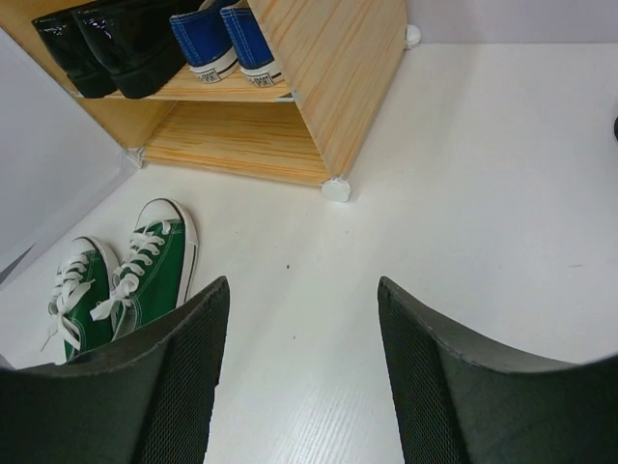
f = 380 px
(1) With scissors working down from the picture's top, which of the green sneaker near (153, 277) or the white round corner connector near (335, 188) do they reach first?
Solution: the white round corner connector
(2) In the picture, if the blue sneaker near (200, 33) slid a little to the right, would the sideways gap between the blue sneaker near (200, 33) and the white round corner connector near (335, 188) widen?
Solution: no
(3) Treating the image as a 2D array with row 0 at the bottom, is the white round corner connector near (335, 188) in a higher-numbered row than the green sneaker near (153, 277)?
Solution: yes
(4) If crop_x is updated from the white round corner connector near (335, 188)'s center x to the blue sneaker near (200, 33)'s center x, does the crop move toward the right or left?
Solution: left
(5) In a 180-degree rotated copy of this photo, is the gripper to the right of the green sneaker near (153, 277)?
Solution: no
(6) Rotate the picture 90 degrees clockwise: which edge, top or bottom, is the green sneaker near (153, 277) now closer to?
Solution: top
